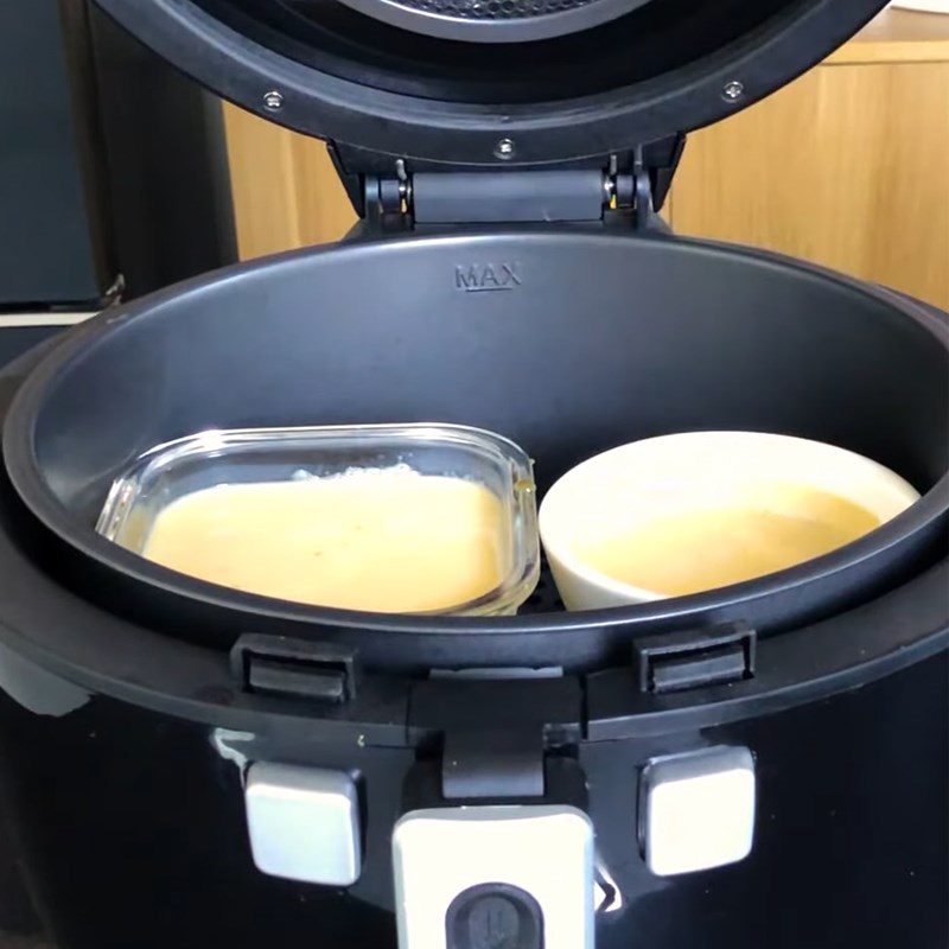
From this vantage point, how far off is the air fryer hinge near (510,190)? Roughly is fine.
23 in.

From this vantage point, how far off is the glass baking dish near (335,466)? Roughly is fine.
24 in.

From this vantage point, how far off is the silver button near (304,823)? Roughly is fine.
17 in.

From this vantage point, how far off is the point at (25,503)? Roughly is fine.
19 in.

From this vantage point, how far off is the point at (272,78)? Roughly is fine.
22 in.

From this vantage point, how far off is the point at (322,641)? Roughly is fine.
17 in.

